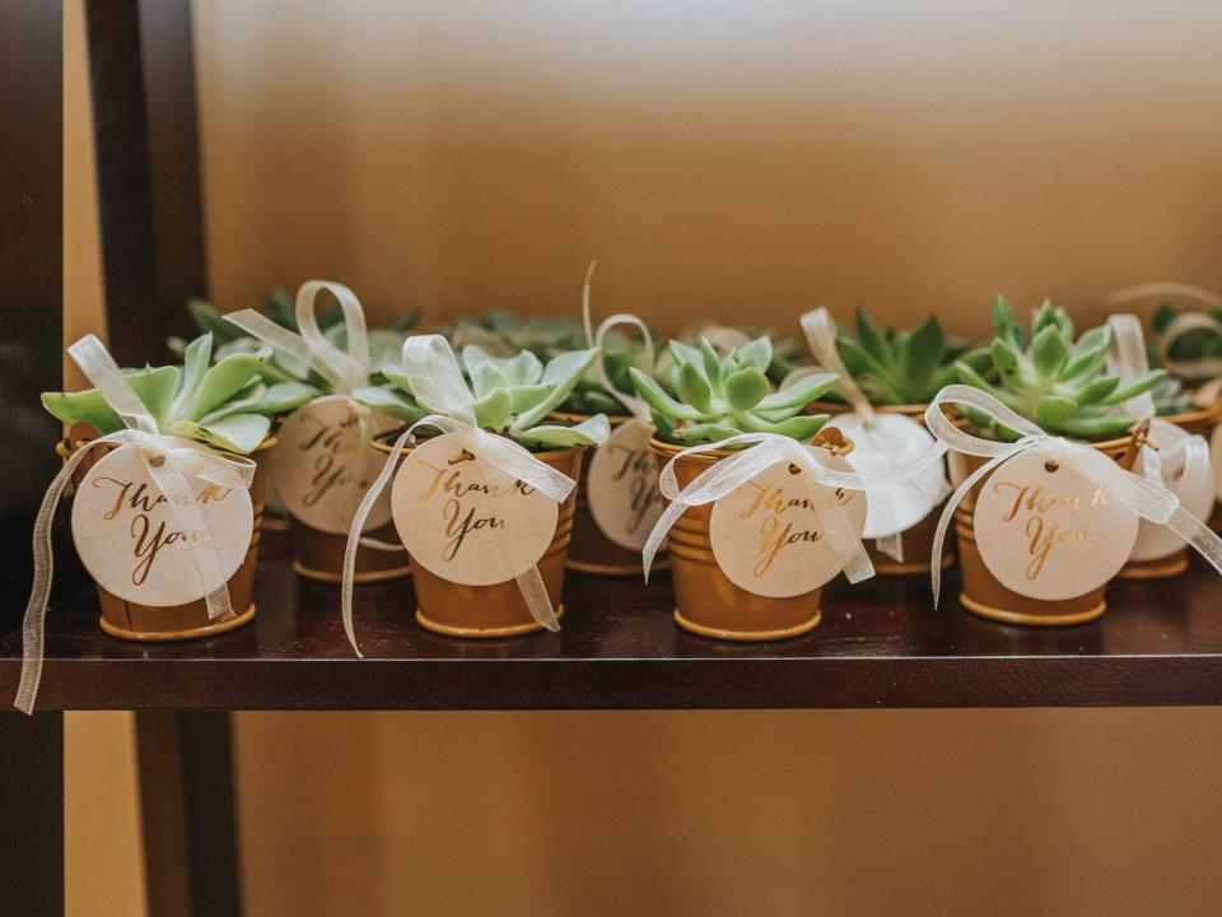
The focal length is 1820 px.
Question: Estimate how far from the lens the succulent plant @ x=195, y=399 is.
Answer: Approximately 20.0 inches.

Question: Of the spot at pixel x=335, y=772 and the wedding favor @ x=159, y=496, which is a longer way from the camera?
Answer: That's the spot at pixel x=335, y=772.

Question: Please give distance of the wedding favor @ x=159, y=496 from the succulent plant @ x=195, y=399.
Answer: Close to 1.2 inches.

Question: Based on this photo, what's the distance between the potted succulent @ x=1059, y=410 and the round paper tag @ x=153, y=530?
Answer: Just about 10.0 inches.

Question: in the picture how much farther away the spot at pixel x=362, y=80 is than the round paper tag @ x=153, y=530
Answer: 5.8 inches farther.

